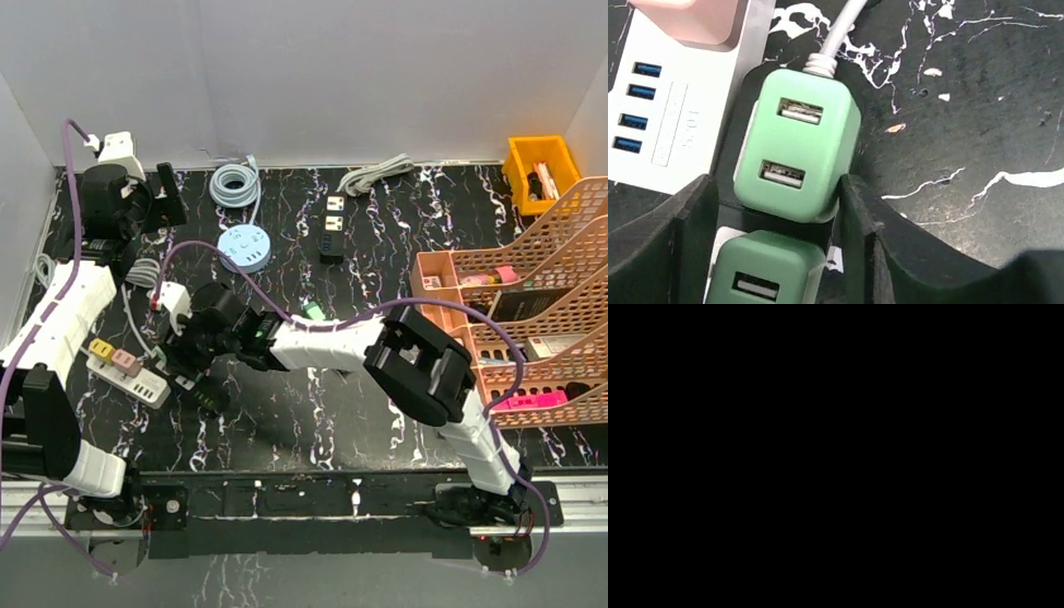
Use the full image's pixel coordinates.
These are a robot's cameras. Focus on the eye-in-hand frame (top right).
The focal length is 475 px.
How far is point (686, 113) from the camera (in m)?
0.18
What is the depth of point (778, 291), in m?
0.13
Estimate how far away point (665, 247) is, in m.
0.09
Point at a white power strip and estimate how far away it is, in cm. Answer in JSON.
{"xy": [666, 96], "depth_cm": 18.6}
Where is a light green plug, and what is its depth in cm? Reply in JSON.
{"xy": [796, 144], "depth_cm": 14.0}
